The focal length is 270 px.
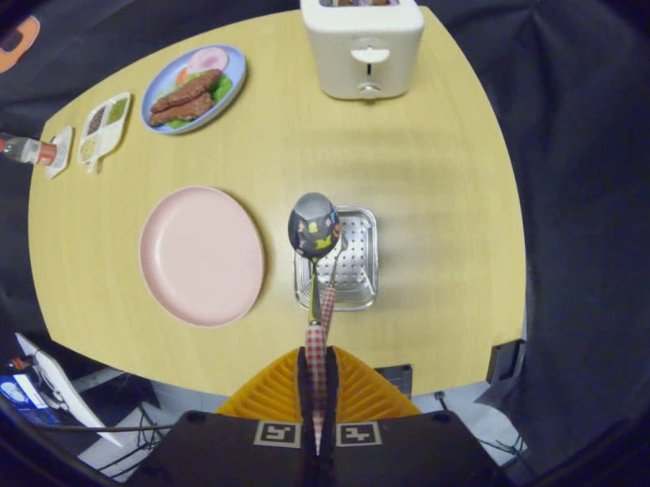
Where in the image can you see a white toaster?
[362,37]

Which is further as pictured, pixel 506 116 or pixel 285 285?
pixel 506 116

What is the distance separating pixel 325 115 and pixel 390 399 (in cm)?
35.9

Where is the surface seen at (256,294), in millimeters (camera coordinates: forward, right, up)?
(312, -82, -71)

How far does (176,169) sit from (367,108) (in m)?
0.29

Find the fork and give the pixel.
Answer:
(329, 304)

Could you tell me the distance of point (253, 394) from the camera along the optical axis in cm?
9.0

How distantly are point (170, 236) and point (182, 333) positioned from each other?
0.561ft

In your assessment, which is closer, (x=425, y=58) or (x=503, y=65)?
(x=425, y=58)

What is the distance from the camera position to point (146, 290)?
353 mm

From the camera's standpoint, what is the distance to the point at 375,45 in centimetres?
18.2

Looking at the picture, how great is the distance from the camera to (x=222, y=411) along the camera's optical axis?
7.5 centimetres

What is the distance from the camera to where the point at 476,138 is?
30.1cm

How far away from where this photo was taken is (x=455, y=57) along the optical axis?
29.4 centimetres

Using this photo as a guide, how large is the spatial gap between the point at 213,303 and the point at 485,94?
0.53 m

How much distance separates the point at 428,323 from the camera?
308 millimetres

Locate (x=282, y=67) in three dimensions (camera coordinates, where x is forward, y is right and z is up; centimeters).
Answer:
(32.5, -6.7, 30.9)

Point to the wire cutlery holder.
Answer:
[358, 262]

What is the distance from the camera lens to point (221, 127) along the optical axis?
337 mm

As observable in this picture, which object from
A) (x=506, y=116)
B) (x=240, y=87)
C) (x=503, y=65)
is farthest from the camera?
(x=503, y=65)

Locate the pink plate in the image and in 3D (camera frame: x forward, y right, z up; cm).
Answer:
(201,254), at (33.5, -16.6, -1.9)

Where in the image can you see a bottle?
(26, 150)

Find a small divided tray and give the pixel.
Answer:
[104,128]
